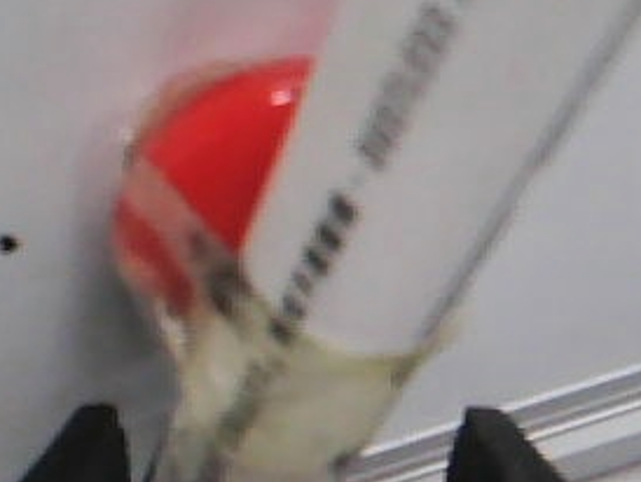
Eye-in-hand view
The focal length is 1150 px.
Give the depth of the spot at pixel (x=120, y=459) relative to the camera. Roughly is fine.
4 inches
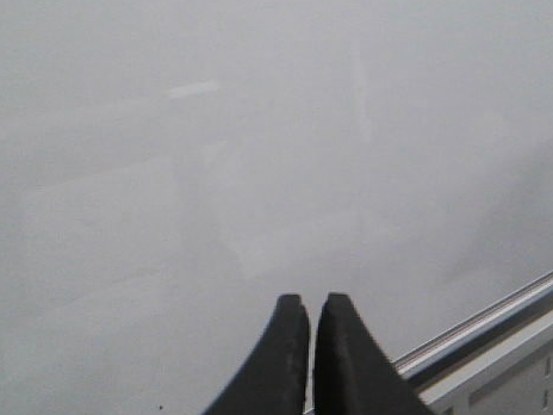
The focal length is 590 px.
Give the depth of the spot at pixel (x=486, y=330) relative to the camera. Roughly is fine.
20 inches
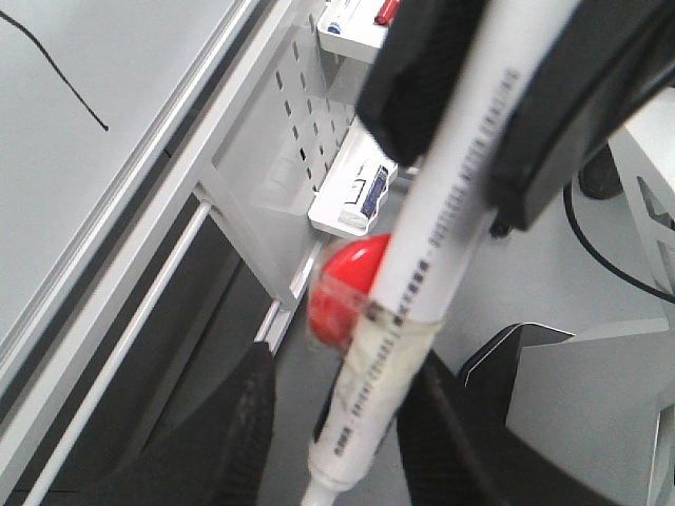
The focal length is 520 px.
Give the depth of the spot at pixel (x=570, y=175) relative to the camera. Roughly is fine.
3 inches
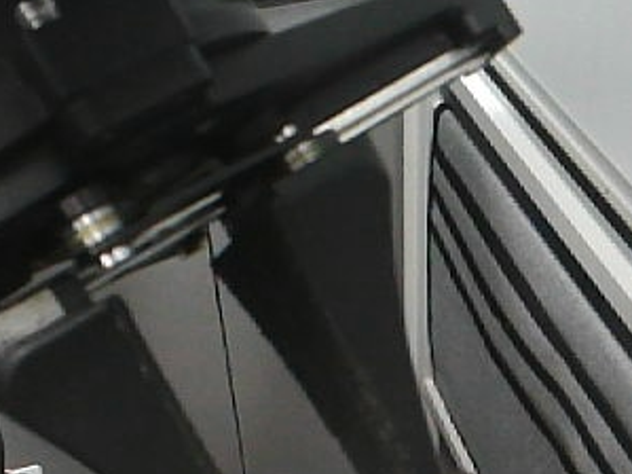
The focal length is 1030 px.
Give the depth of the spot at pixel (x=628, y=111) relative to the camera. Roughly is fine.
20 inches
